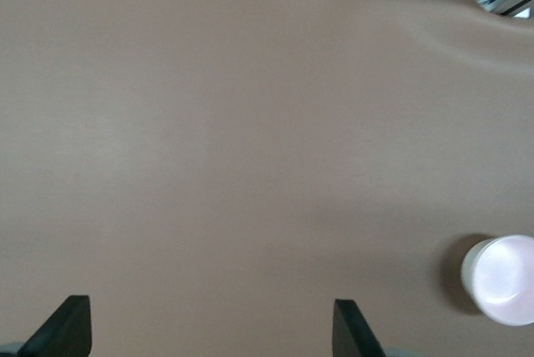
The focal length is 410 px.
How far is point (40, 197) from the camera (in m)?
0.61
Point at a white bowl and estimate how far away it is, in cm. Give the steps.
Position in the image: (513, 278)
Opposite edges: (512, 236), (512, 325)
Size in the image = 325 - 236 = 89 px
Physical size ≈ 12.1 cm
Distance = focal length * physical size / size in the image = 410 * 12.1 / 89 = 55.7 cm
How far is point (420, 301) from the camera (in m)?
0.60
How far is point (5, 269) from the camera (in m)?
0.61
